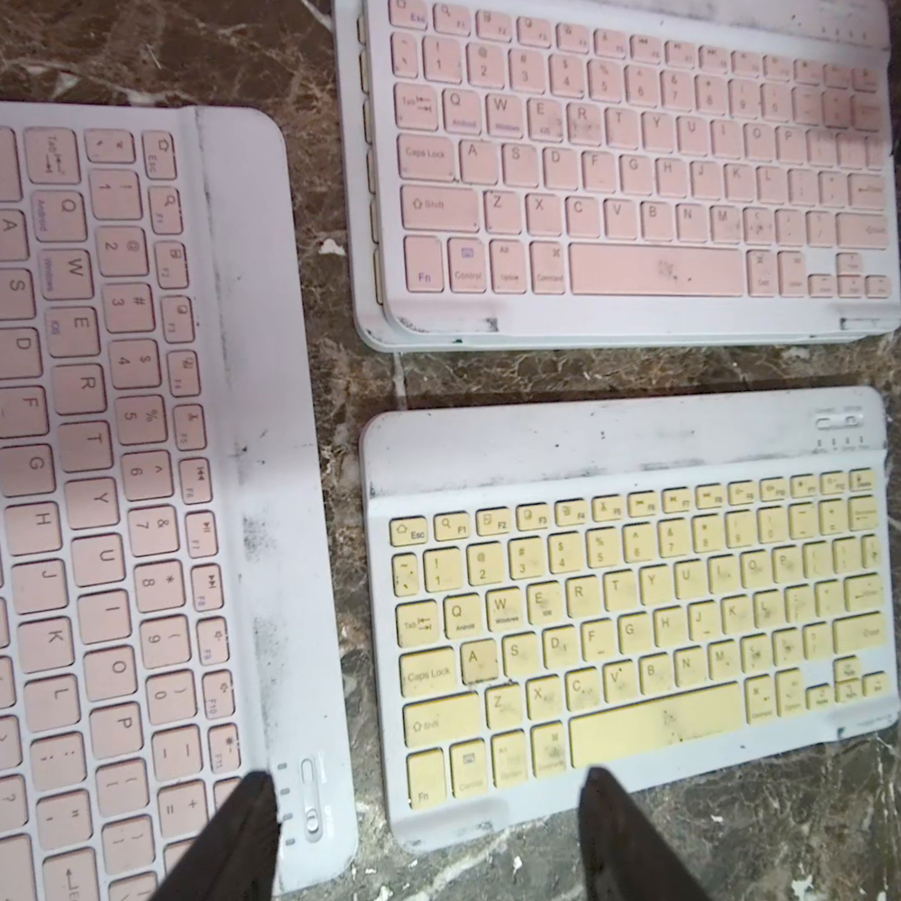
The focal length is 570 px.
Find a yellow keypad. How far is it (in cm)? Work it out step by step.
Pixel: (613, 622)
Endpoints: (617, 485), (656, 748)
Apparent size = √((656 − 617)² + (748 − 485)²) = 266 px
Actual size ≈ 10.4 cm
Distance = focal length × actual size / apparent size = 570 × 10.4 / 266 = 22.3 cm
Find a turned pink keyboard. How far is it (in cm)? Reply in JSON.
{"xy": [7, 260], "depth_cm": 17.2}
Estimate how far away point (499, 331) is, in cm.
20.8
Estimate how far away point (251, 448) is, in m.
0.19
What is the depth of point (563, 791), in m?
0.23
